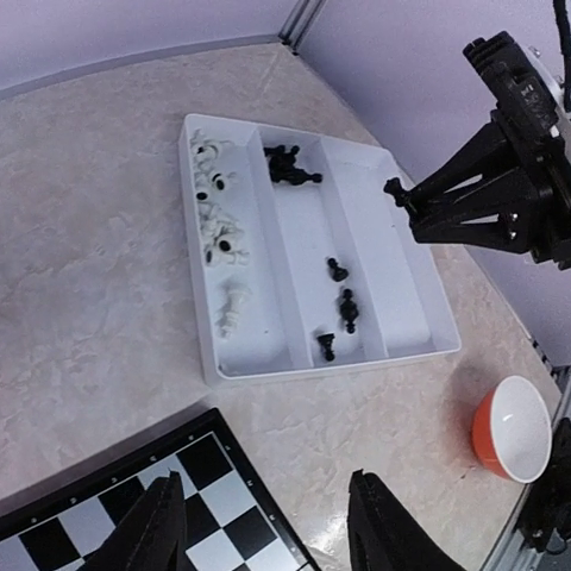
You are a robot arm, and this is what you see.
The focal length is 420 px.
The gap from the gripper tips to the white tray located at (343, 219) is around 366mm.
